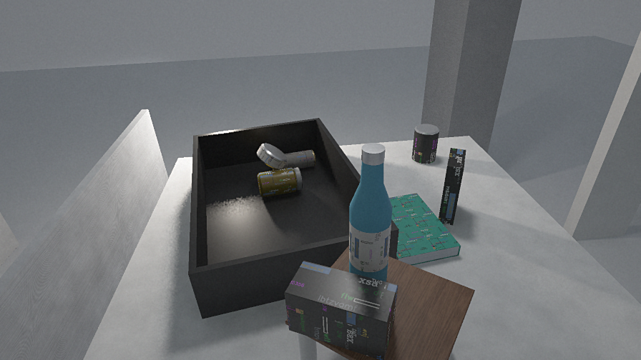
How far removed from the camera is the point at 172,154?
2.774 metres

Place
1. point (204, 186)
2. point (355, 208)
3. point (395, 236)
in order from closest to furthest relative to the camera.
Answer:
point (355, 208) < point (395, 236) < point (204, 186)

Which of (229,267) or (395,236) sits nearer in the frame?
(229,267)

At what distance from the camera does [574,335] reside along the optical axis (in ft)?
2.165

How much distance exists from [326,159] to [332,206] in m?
0.215

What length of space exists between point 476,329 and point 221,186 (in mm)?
766

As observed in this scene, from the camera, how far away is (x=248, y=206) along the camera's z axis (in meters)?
1.020

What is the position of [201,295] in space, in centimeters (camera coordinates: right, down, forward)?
(-21.8, 21.2, 68.6)

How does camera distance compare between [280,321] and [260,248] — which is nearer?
[280,321]

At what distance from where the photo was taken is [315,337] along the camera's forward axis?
506 millimetres

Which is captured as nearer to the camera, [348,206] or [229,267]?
[229,267]

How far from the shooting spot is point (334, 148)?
105.5 cm

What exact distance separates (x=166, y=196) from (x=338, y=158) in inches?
20.08

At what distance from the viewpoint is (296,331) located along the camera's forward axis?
1.690ft

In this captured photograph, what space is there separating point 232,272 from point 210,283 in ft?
0.145

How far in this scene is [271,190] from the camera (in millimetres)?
1022

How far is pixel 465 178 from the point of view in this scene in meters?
1.108

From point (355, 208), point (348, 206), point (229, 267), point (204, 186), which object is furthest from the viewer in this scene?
point (204, 186)

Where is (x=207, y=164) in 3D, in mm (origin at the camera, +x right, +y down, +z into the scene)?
(-359, -49, 1194)

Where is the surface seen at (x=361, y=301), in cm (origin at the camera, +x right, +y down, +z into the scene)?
(5.1, 15.0, 46.4)

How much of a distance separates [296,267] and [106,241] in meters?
0.483

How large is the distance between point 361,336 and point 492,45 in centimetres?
169.1

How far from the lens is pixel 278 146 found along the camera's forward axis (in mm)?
1228
